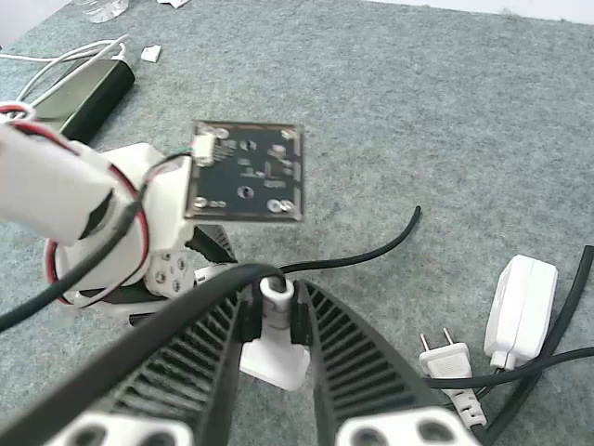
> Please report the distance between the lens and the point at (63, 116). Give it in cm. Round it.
37
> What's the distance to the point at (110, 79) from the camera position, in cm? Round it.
40
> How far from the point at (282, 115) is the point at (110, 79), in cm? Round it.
18
